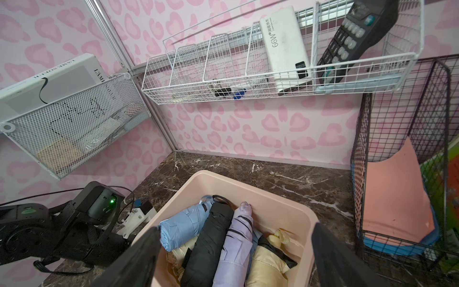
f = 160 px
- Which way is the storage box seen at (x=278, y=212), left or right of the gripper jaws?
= right
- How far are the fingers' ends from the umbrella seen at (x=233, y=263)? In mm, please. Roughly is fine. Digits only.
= 236
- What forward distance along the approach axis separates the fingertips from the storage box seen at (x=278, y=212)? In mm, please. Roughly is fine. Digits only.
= 159
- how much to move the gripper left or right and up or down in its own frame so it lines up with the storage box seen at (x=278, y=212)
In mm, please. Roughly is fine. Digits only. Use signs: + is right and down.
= 90, 158
